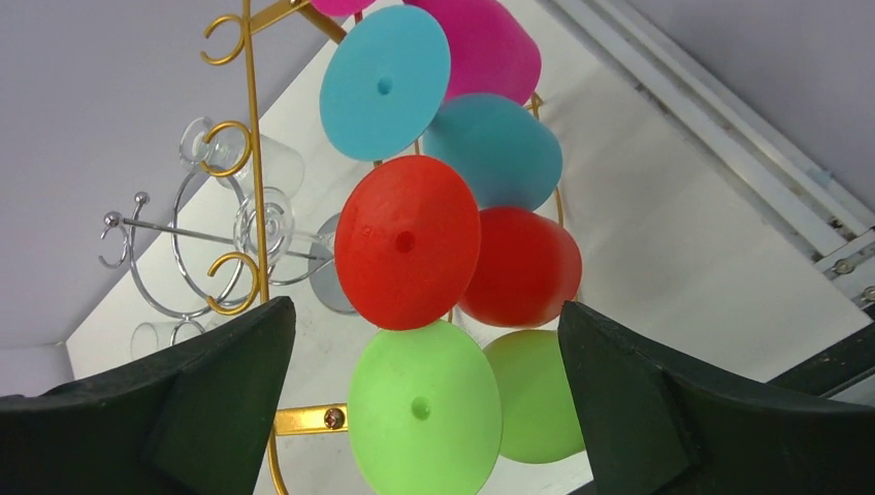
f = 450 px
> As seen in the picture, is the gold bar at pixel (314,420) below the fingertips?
yes
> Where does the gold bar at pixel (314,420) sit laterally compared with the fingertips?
left 2.1 in
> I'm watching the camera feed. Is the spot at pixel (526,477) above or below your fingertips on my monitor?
below
